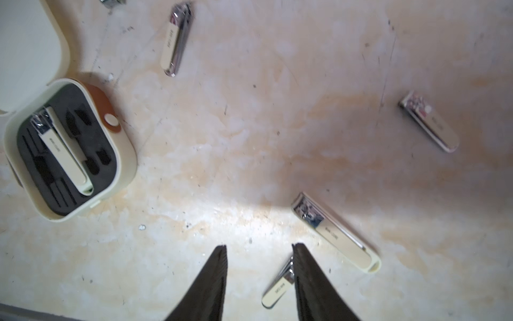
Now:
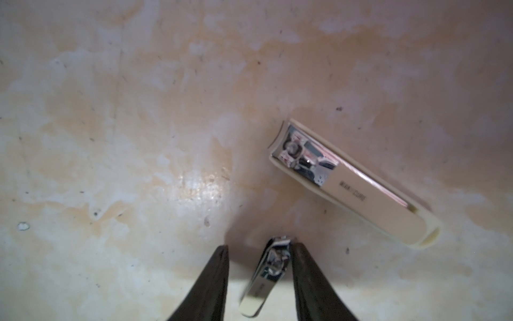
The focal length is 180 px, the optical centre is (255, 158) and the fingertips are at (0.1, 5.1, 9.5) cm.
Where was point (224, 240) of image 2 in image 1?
[258, 253]
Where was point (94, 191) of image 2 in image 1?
[190, 213]
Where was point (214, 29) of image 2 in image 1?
[271, 146]
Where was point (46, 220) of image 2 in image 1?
[157, 225]
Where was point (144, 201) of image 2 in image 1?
[218, 223]
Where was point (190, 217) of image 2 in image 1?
[242, 236]
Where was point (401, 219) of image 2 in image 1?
[357, 253]
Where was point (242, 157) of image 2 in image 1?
[276, 206]
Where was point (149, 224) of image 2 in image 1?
[217, 237]
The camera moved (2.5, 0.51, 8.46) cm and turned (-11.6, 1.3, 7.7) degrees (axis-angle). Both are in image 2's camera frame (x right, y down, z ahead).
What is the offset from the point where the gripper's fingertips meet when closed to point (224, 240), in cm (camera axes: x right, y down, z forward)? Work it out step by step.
In image 1: (258, 253)
Lens distortion: small
With the camera's turn undone = (258, 253) rotated by (11.6, -1.3, -7.7) degrees = (263, 210)
Disparity in x = 263 - 224 = 39 px
Pixels from centre = 263 - 255 = 8 px
Depth = (focal length · move right - pixels from centre · move ahead) / disparity = (180 · 2.5 - 8 · 8.46) / 39 = (450 - 67.68) / 39 = 382.32 / 39 = 9.8 cm
Right of the camera ≈ -1.7 cm
Down from the camera ≈ 4.1 cm
Offset = (right, down, depth) - fingertips = (-1.7, 4.1, 9.8) - (0.1, 5.1, 9.5) = (-1.8, -1.0, 0.3) cm
Is that point where the fingertips would close? maybe
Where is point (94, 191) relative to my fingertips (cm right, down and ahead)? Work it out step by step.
In image 1: (190, 213)
Lens distortion: small
With the camera's turn undone = (190, 213) rotated by (11.6, -1.3, -7.7) degrees = (194, 183)
Disparity in x = 194 - 94 = 100 px
Pixels from centre = 194 - 255 = -61 px
Depth = (focal length · move right - pixels from centre · move ahead) / disparity = (180 · 2.5 - (-61) · 8.46) / 100 = (450 - (-516.06)) / 100 = 966.06 / 100 = 9.7 cm
Right of the camera ≈ -8.7 cm
Down from the camera ≈ 1.6 cm
Offset = (right, down, depth) - fingertips = (-8.7, 1.6, 9.7) - (0.1, 5.1, 9.5) = (-8.8, -3.5, 0.2) cm
Is that point where the fingertips would close? no
